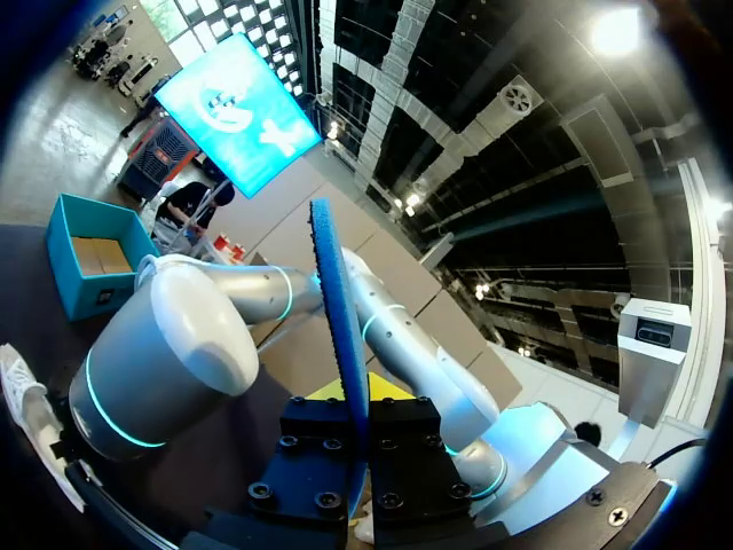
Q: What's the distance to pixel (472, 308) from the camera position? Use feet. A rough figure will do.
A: About 28 ft
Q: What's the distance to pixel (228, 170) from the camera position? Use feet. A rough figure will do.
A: About 4 ft
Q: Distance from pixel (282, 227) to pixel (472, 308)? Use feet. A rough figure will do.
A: About 26 ft
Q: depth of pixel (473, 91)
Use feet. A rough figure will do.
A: About 10 ft
